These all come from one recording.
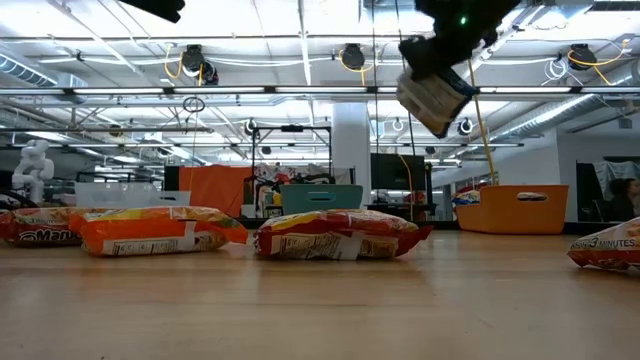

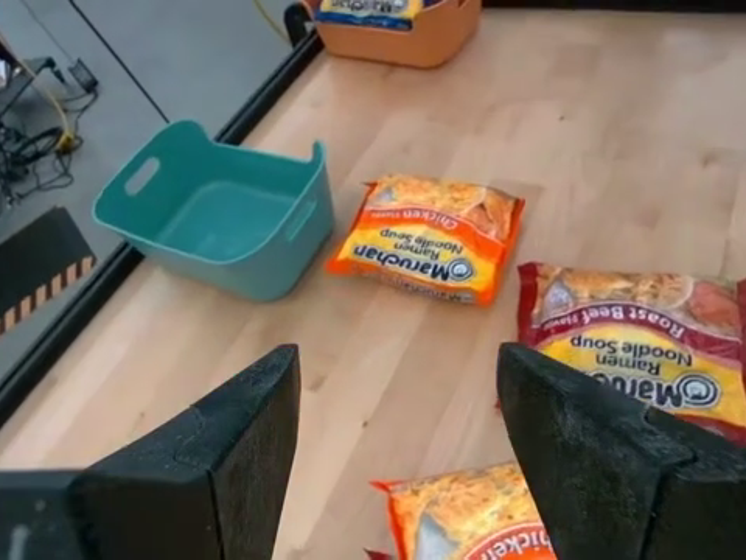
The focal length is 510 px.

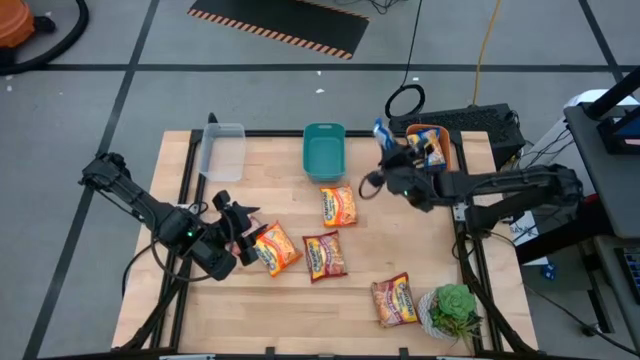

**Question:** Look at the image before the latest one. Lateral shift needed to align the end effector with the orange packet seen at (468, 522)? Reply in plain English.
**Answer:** I'd say 2.0 in to the right.

